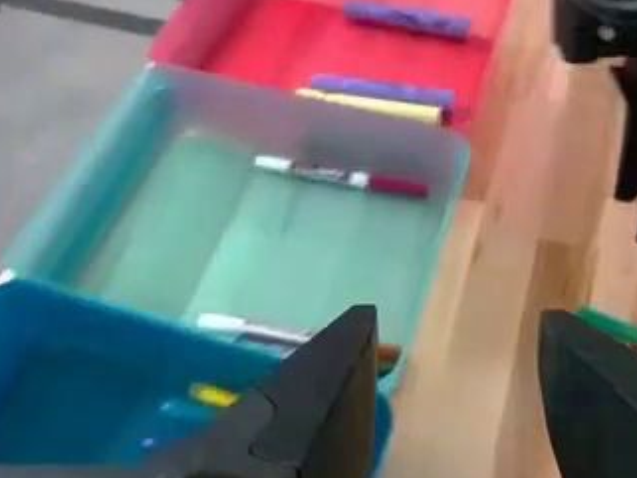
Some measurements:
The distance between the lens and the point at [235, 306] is 0.453 m.
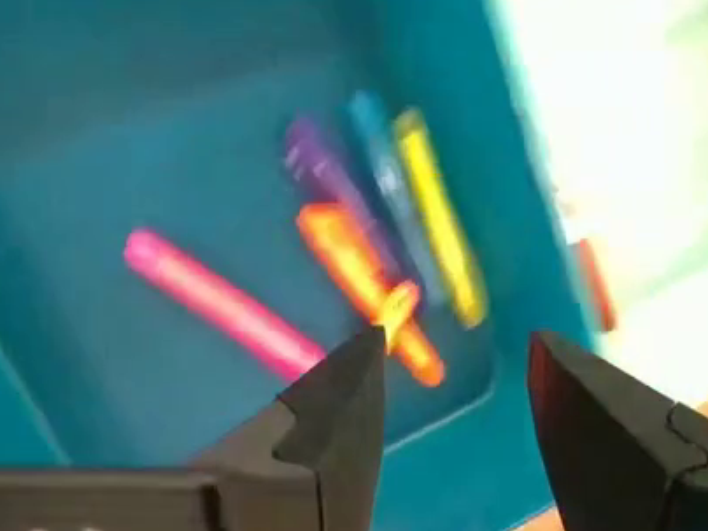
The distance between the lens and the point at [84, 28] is 0.192 m.
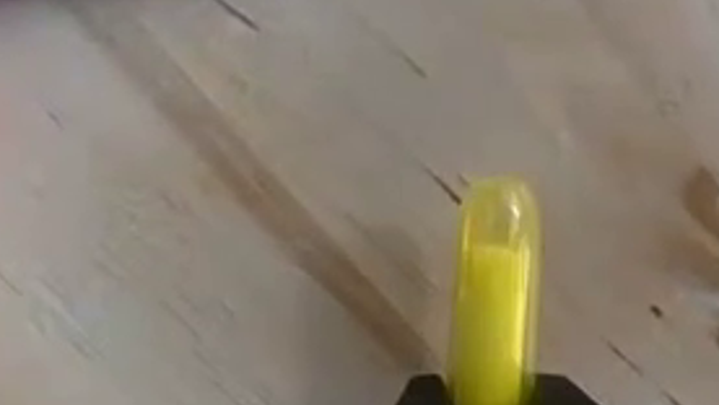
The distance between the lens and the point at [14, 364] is 0.120 m.
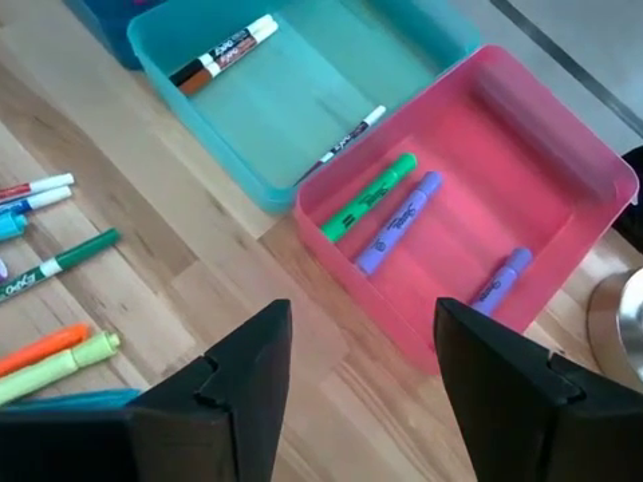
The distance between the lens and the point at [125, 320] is 0.324 m.
